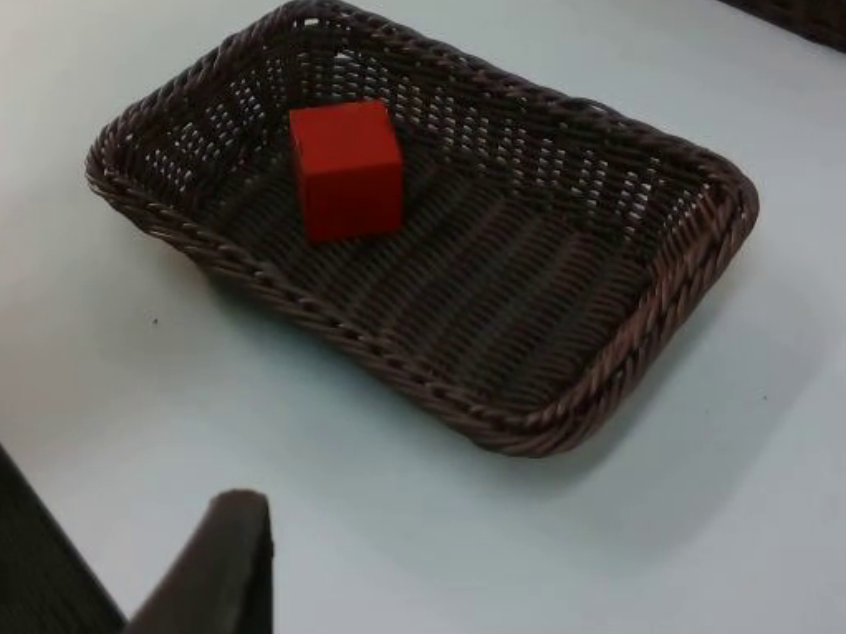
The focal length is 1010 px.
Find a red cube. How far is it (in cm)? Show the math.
Location: (348, 171)
Opposite edges: (341, 103), (357, 238)
Apparent size = sqrt((357 - 341)**2 + (238 - 103)**2) = 136 px
True size ~ 6.9 cm
Distance = focal length * true size / apparent size = 1010 * 6.9 / 136 = 51.2 cm
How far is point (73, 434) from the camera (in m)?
0.470
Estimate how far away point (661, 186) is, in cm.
48.6
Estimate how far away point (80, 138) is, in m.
0.616
